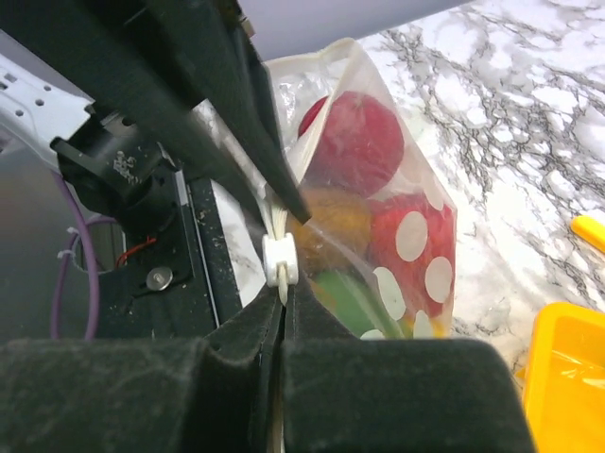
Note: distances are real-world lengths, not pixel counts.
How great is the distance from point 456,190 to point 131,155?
343mm

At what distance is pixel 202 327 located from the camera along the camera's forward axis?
374mm

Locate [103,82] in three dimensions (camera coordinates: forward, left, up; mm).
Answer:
(109, 60, 43)

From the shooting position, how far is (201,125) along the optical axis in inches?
4.65

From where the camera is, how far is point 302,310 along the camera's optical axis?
0.099 metres

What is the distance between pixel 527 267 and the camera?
356 millimetres

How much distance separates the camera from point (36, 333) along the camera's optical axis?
39.5cm

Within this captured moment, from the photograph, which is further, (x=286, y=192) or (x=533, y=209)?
(x=533, y=209)

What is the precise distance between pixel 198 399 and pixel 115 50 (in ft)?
0.346

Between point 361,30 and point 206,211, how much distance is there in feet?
1.464

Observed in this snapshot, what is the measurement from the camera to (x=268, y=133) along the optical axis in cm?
12.9

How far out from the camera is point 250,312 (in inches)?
3.85

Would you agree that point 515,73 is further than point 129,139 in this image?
Yes

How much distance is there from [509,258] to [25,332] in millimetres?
514

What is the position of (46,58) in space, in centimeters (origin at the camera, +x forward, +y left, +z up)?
(10.4, 7.3, 4.8)

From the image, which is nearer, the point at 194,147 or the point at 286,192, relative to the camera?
the point at 194,147

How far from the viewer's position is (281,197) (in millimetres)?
142
